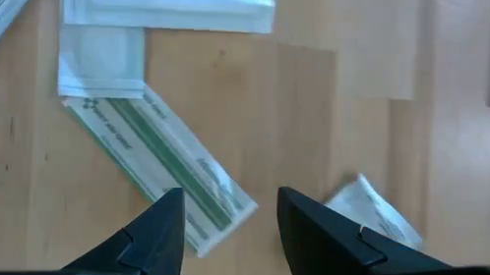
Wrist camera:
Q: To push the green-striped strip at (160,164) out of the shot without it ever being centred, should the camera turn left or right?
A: right
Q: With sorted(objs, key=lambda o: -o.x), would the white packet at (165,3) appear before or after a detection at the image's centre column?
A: after
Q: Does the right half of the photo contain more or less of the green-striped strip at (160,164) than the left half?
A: less
